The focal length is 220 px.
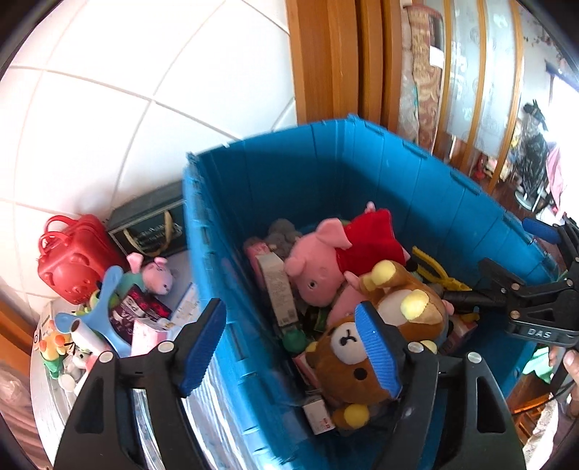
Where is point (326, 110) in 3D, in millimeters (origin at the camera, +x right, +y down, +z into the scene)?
(131, -459, 652)

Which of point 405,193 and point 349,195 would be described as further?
point 349,195

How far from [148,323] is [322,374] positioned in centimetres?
39.0

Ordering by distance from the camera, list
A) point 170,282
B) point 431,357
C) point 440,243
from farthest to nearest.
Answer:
point 170,282
point 440,243
point 431,357

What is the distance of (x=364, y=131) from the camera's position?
0.44m

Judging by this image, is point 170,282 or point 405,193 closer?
point 405,193

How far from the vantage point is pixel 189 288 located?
0.53 m

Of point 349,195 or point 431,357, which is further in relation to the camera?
point 349,195

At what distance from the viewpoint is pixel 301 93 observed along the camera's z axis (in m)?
0.58

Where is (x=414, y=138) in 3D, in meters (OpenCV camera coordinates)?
(0.598, -0.509, 0.846)

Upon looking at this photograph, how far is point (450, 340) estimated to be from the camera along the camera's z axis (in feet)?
0.93

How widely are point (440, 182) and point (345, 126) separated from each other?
0.29m

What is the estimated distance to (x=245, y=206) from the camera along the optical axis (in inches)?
21.36

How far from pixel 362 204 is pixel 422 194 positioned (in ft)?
0.62

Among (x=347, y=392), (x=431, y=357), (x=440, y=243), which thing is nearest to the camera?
(x=431, y=357)

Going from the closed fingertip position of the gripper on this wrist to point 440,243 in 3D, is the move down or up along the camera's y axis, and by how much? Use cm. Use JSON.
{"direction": "up", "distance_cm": 3.8}

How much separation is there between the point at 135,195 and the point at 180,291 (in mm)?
353

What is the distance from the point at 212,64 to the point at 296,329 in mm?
722

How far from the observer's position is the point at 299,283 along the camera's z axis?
0.36m

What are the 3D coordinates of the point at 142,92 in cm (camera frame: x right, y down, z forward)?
(-40.5, -42.3, 40.3)

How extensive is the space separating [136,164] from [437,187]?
0.77 m

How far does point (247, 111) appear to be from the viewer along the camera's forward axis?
0.62m

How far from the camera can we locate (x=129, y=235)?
1.634ft

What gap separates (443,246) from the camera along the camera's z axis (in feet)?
1.11

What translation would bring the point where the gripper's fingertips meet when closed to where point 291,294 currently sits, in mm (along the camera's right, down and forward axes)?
(5, 46, 231)

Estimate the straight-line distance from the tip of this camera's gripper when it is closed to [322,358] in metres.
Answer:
0.13

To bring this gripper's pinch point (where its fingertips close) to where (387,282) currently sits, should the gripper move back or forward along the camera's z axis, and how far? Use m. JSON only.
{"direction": "forward", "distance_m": 0.098}
